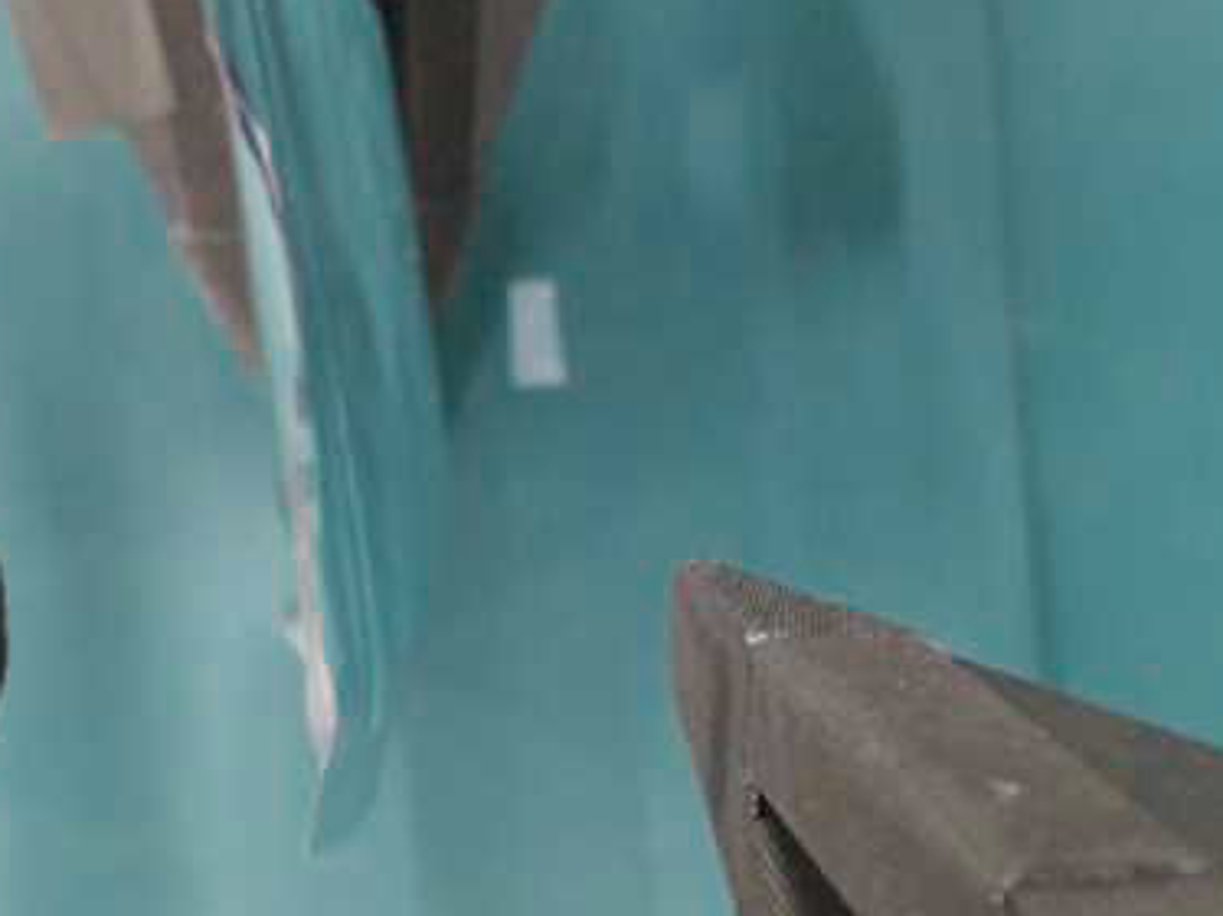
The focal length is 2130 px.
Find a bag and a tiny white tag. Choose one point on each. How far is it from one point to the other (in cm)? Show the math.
Bag: at (328, 312), depth ~ 22.4 cm
Tiny white tag: at (537, 328), depth ~ 37.0 cm
Difference across the image ~ 3.6 cm
Depth difference = 37.0 - 22.4 = 14.6 cm
Straight-line distance = sqrt(difference across the image**2 + depth difference**2) = sqrt(3.6**2 + 14.6**2) = 15.0 cm
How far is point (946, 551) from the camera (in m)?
0.374
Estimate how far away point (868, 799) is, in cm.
11.3
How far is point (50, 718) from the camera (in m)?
0.364
